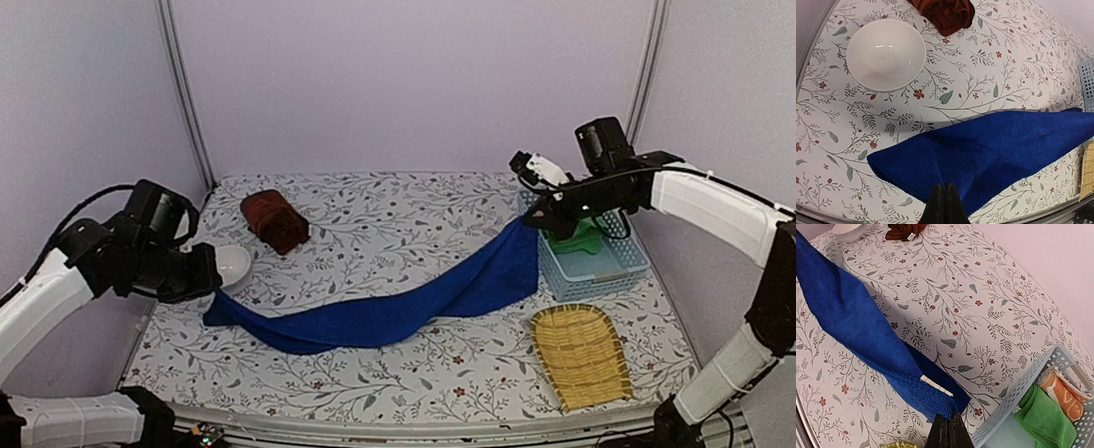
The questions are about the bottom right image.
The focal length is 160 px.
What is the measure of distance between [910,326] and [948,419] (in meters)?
0.275

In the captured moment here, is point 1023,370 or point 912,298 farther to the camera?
point 912,298

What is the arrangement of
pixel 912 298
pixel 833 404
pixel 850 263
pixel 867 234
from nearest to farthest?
1. pixel 833 404
2. pixel 912 298
3. pixel 850 263
4. pixel 867 234

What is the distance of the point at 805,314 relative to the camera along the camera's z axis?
0.320m

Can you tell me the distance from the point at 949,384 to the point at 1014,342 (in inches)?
7.03

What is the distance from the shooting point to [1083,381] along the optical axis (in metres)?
0.251

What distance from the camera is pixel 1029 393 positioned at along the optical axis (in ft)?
0.830

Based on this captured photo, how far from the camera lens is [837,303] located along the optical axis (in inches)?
12.16

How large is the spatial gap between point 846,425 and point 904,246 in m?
0.490

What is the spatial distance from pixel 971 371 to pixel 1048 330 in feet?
0.810

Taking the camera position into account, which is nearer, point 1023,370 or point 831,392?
point 831,392

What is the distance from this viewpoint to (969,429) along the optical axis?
27.4cm

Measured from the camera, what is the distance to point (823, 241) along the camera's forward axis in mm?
433

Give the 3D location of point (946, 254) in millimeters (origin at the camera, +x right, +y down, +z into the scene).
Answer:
(4, -236, 440)

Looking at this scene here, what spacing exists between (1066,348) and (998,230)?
0.425 meters

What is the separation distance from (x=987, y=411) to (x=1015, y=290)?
0.322 m

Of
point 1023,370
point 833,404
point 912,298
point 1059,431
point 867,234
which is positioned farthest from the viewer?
point 867,234

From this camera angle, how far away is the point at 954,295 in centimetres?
38.4

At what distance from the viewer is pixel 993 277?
425 mm

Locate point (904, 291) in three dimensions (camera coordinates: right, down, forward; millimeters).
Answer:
(-95, -105, 374)

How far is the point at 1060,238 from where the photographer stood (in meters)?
0.298

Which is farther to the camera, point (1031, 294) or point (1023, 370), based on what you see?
point (1031, 294)

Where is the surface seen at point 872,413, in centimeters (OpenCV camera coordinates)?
(-13.6, 14.4, 26.4)
